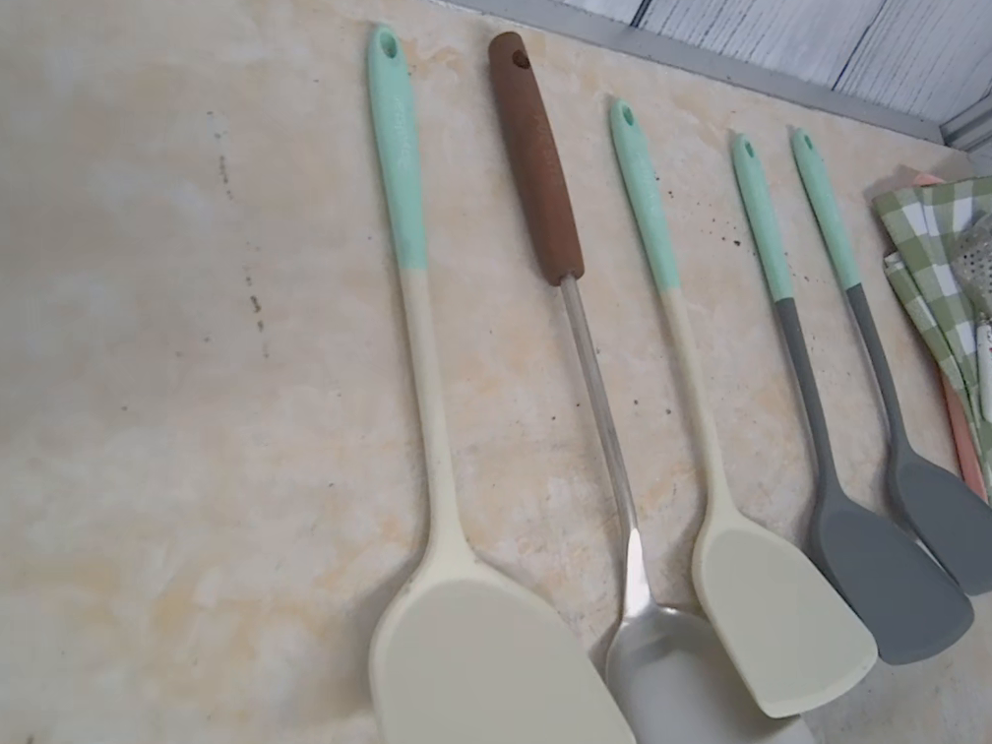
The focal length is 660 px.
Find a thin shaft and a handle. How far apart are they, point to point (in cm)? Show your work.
Thin shaft: pixel (638, 596), depth ≈ 31.2 cm
Handle: pixel (513, 80), depth ≈ 32.3 cm
Gap across the image ≈ 24.1 cm
Depth gap = 32.3 - 31.2 = 1.1 cm
Straight-line distance = √(gap across the image² + depth gap²) = √(24.1² + 1.1²) = 24.1 cm
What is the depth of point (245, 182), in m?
0.26
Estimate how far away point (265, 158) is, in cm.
26.4
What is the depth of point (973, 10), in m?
0.47
